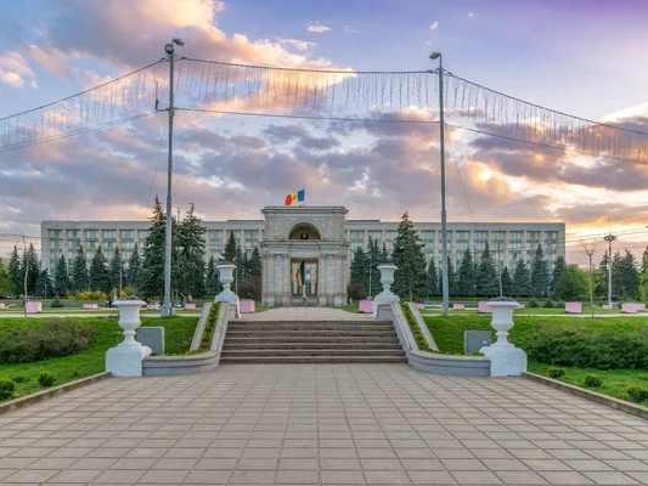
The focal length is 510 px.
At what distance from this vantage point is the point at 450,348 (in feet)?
52.4

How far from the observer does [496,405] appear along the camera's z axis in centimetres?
874

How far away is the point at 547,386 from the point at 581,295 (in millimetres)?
74131

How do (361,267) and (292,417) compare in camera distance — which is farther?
(361,267)

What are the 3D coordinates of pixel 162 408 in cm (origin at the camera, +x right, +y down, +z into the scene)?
(-265, 272, 834)

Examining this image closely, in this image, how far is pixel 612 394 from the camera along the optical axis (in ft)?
31.0

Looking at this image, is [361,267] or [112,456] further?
[361,267]

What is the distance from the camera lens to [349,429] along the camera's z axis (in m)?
7.04

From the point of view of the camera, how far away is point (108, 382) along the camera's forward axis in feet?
36.3

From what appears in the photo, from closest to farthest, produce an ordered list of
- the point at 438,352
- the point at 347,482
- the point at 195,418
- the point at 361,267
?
the point at 347,482
the point at 195,418
the point at 438,352
the point at 361,267

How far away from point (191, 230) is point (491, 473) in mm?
39897

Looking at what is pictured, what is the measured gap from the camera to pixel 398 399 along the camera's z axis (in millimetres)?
9219

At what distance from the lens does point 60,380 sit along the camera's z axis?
37.9ft

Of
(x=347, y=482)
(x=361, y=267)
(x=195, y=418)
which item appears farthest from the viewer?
(x=361, y=267)

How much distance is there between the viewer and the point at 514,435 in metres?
6.81

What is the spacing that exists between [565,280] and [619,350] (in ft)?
217

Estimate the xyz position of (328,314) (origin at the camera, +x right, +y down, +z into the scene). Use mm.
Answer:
(214, 3284, 23706)

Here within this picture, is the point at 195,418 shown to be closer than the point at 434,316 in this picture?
Yes

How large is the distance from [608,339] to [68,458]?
13552 mm

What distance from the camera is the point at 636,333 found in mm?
15438

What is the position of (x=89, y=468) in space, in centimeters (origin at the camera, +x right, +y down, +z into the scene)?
(-249, 240, 538)

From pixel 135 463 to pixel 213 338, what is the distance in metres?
9.22

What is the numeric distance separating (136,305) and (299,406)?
5.51 m
